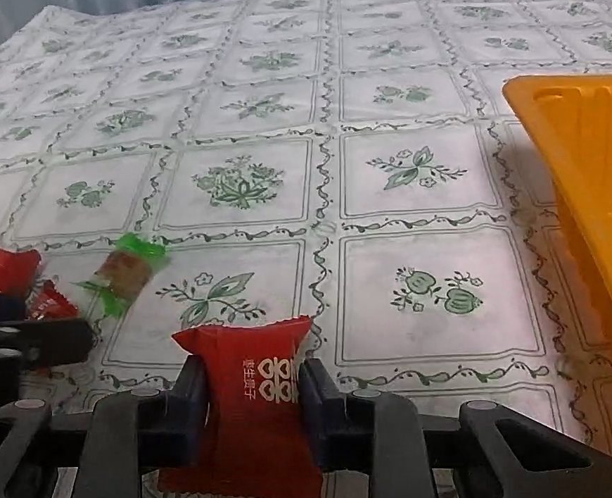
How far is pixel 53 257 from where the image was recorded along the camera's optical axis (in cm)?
27.1

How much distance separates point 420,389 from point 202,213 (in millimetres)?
152

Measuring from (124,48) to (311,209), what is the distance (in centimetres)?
37.0

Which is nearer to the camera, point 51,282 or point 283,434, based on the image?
point 283,434

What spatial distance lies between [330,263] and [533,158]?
0.448ft

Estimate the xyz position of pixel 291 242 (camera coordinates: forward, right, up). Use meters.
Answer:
(0.254, -0.007, 0.003)

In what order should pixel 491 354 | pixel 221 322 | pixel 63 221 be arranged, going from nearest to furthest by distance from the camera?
pixel 491 354, pixel 221 322, pixel 63 221

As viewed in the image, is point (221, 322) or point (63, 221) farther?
point (63, 221)

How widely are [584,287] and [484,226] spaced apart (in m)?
0.058

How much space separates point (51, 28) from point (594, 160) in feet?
2.235

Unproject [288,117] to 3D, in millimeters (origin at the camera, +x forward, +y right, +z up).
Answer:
(341, -11, 86)

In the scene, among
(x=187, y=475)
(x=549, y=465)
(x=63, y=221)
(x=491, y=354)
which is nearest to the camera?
(x=549, y=465)

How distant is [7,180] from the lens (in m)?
0.342

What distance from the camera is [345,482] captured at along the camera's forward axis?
0.147m

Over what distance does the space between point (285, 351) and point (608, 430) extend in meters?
0.124

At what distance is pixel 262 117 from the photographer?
346 millimetres

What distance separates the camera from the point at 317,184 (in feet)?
0.936

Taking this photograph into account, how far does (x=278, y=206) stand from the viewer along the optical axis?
0.905ft

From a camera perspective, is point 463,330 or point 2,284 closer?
point 463,330

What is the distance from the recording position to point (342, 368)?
0.649ft

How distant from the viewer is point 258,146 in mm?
320

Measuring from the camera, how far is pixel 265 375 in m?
0.125

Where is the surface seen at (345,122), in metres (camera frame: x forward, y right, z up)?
(0.328, 0.026, 0.080)
